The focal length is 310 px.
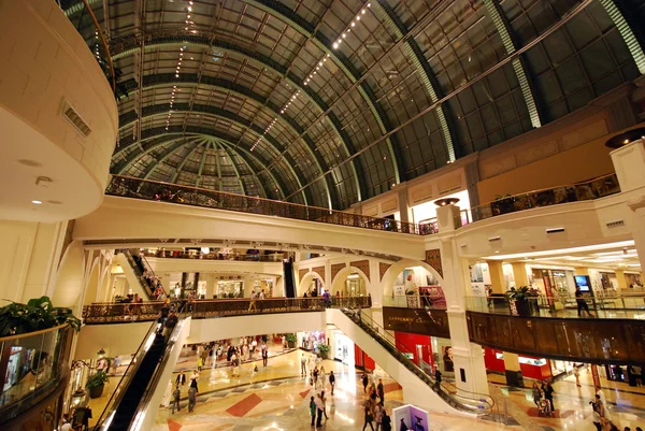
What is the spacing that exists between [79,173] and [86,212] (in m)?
1.87

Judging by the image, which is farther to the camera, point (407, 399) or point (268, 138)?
point (268, 138)

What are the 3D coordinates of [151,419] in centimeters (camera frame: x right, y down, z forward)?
(-395, 470, 705)

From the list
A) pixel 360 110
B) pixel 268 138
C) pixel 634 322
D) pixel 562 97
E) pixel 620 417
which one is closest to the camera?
pixel 634 322

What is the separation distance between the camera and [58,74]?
325 cm

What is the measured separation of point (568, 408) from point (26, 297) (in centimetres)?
1770

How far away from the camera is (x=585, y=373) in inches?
661

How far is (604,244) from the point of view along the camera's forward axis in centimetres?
1016

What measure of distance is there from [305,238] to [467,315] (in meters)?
7.76

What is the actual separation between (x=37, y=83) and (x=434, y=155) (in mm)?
17692

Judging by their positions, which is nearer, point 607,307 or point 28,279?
point 28,279

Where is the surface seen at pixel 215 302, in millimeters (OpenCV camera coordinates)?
(-4596, 3741, 13156)

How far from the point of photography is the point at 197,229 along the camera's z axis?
386 inches

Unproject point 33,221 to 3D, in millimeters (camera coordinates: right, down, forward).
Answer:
(-5869, 131, 6227)

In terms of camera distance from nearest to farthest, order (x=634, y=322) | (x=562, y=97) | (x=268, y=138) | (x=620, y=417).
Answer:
1. (x=634, y=322)
2. (x=620, y=417)
3. (x=562, y=97)
4. (x=268, y=138)

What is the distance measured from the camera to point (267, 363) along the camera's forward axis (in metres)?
20.2

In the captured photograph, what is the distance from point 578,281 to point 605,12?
14.0 metres

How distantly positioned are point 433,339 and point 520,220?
10.1 meters

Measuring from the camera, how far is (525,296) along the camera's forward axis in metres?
11.1

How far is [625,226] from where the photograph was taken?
352 inches

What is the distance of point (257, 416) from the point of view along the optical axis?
11.8m

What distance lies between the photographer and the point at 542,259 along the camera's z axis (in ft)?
48.7

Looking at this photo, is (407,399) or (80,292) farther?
(407,399)
